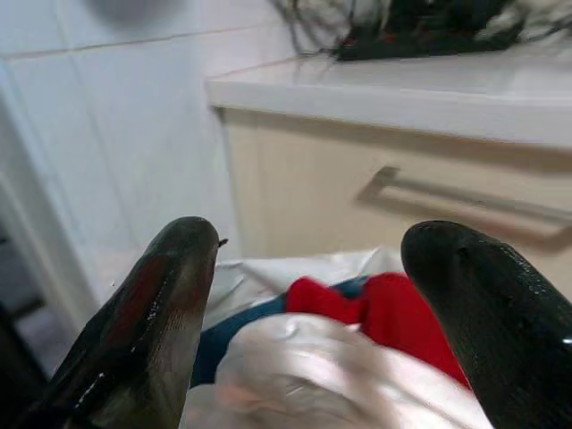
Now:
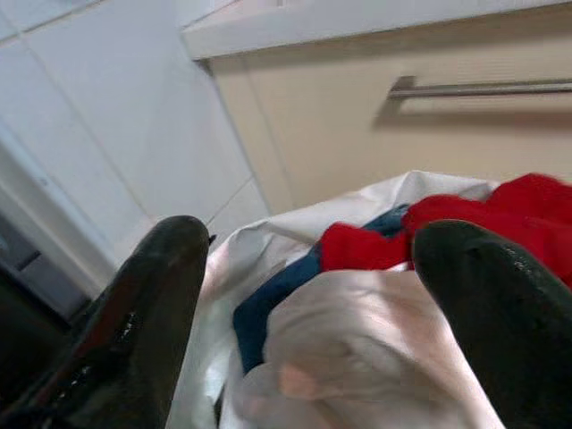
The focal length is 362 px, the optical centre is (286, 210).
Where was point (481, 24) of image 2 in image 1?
[455, 142]
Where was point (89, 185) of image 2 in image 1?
[85, 191]
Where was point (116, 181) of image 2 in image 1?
[111, 194]
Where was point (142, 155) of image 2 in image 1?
[141, 175]
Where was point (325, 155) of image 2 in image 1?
[307, 217]
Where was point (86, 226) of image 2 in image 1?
[70, 228]
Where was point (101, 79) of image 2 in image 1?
[126, 102]
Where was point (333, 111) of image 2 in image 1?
[323, 180]
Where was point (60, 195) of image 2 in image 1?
[56, 193]
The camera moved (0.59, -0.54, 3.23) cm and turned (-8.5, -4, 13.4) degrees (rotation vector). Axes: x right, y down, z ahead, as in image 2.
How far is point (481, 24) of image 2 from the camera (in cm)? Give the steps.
Match in image 1: (455, 142)
Lens distortion: small
With the camera's turn undone = (455, 142) rotated by (8.5, 4, -13.4) degrees = (467, 37)
Parallax in x = 467 - 481 = -14 px
Pixels from centre = 467 - 286 = 181 px
Depth = (focal length * move right - pixels from centre * move ahead) / parallax = (362 * 0.59 - 181 * 3.23) / (-14) = (213.58 - 584.63) / (-14) = -371.05 / (-14) = 26.5 cm
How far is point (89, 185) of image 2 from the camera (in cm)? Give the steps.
Match in image 1: (85, 191)
Lens distortion: small
With the camera's turn undone = (85, 191) rotated by (8.5, 4, -13.4) degrees = (110, 182)
Parallax in x = 110 - 89 = 21 px
Pixels from centre = 110 - 286 = -176 px
Depth = (focal length * move right - pixels from centre * move ahead) / parallax = (362 * 0.59 - (-176) * 3.23) / 21 = (213.58 - (-568.48)) / 21 = 782.06 / 21 = 37.2 cm
